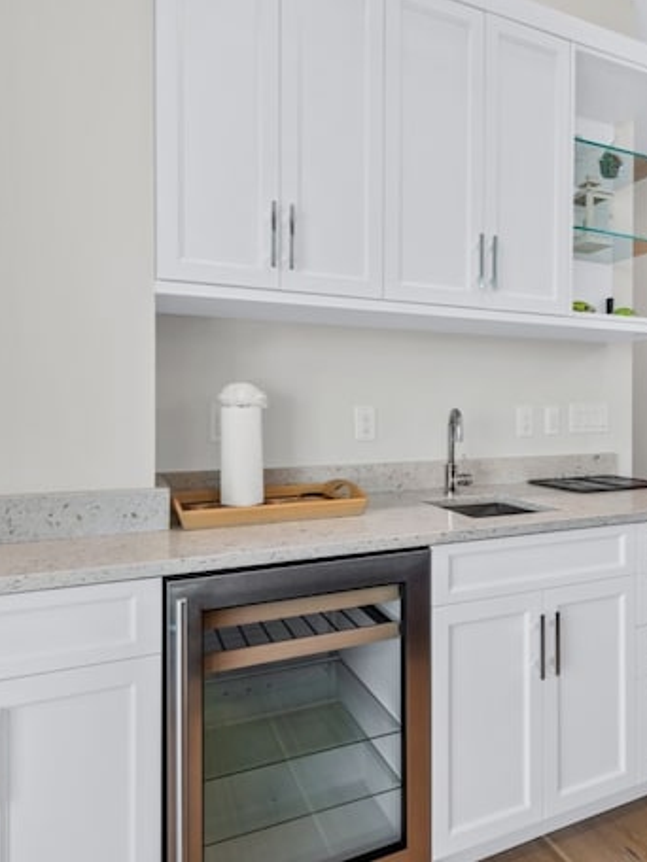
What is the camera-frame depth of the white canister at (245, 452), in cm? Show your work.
Edge pixels: (242, 382), (242, 507)
Real size parallel to the image plane ≈ 34.0 cm
Size in pixels = 507 − 382 = 125 px
Focal length ≈ 590 px
Depth = focal length × real size / size in pixels = 590 × 34.0 / 125 = 160.5 cm
